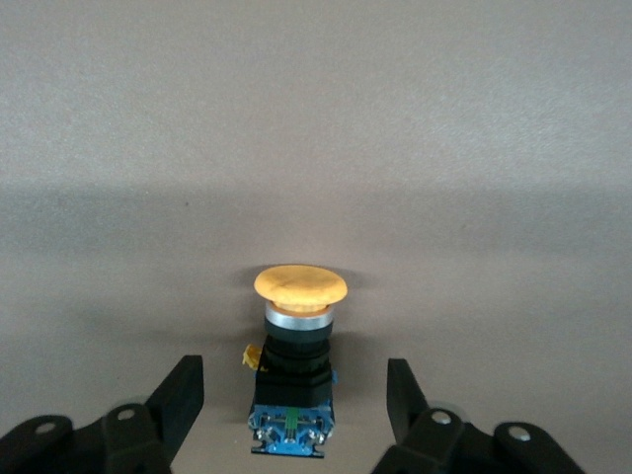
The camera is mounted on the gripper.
How far away from the viewer does point x=474, y=194 sit?
Answer: 17.3 centimetres
How far away from the viewer does point x=205, y=217 sit?
Answer: 17.3 centimetres
How far away from the viewer does point x=135, y=20 sit?
Answer: 15.9 centimetres
How far away from the viewer does point x=356, y=460 sit?
Answer: 19.6 centimetres
How far away from the viewer does point x=143, y=348 sit?
Answer: 18.3 centimetres
